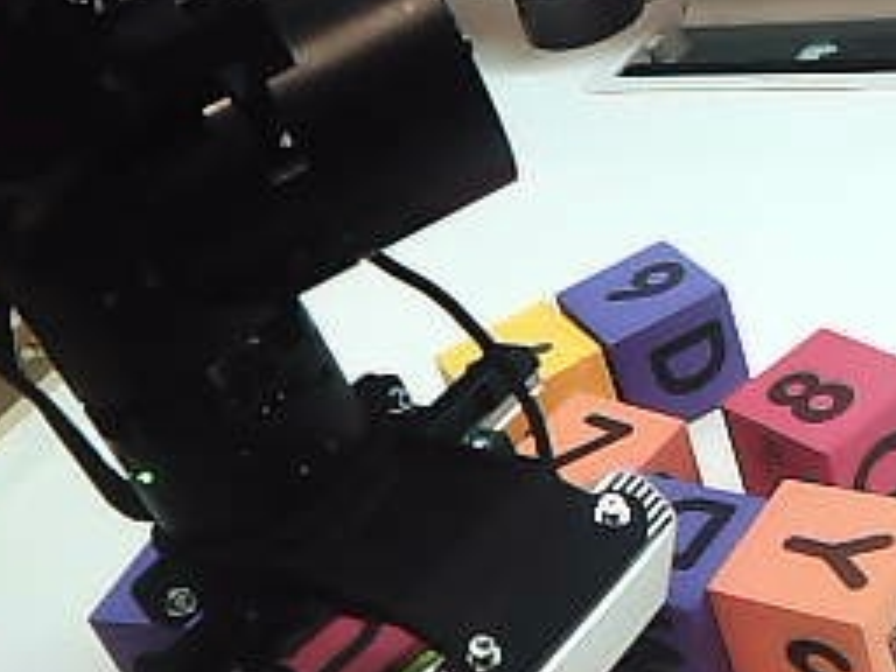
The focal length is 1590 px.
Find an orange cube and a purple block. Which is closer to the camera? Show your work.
Orange cube: at (834, 600), depth ≈ 44.5 cm
Purple block: at (663, 323), depth ≈ 58.2 cm
Comparison: 44.5 < 58.2
Answer: orange cube
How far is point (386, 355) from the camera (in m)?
0.720
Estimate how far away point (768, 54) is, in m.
0.848
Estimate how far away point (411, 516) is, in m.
0.360
